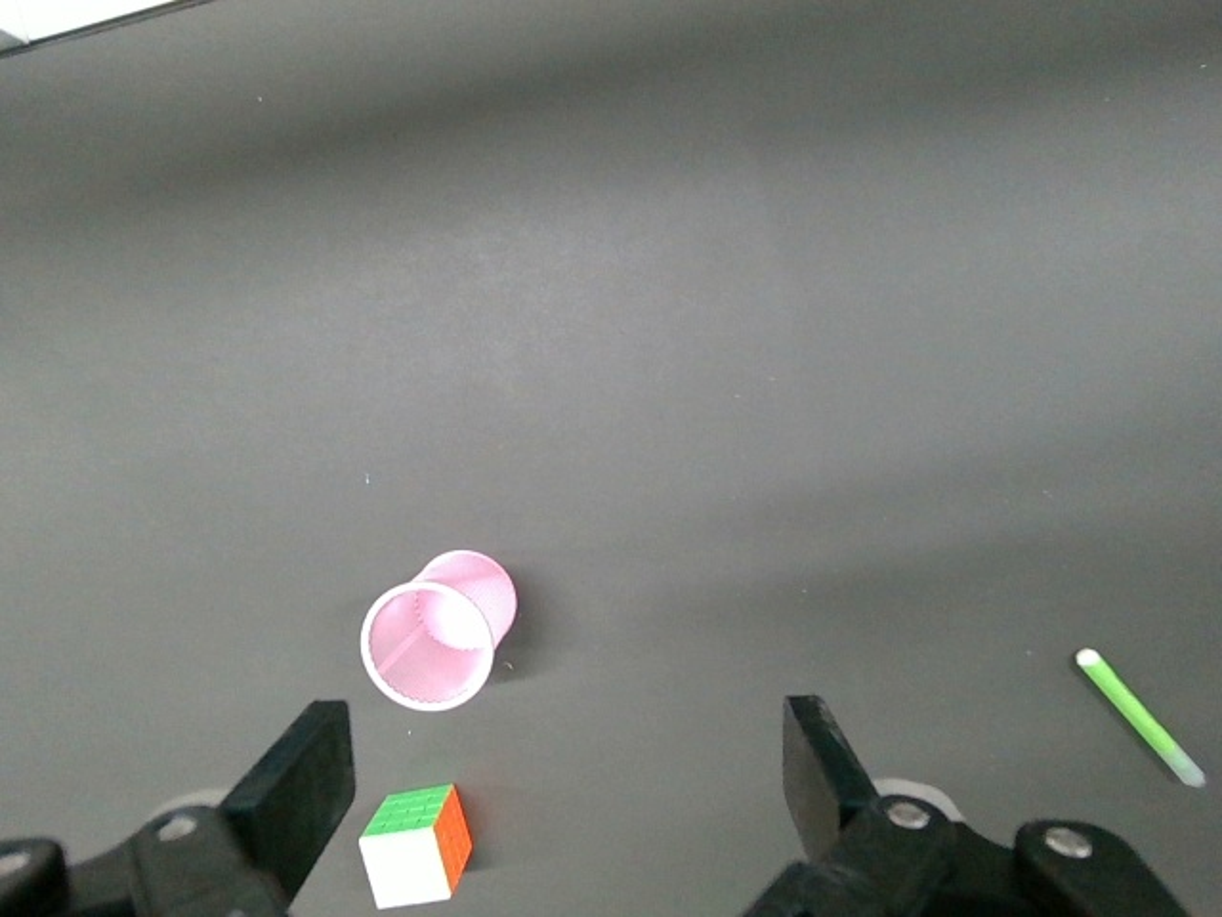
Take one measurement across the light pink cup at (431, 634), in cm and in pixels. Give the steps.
Real size ~ 12.7 cm
Opposite edges: (401, 704), (469, 551)
Apparent size = sqrt((469 - 401)**2 + (704 - 551)**2) = 167 px
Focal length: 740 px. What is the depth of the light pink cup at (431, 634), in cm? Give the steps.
Distance from the camera = focal length * real size / apparent size = 740 * 12.7 / 167 = 56.3 cm
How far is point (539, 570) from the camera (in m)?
0.582
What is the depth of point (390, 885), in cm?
56.9
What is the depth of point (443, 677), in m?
0.545
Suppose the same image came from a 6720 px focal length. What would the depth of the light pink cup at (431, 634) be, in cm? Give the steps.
Distance from the camera = focal length * real size / apparent size = 6720 * 12.7 / 167 = 511.0 cm
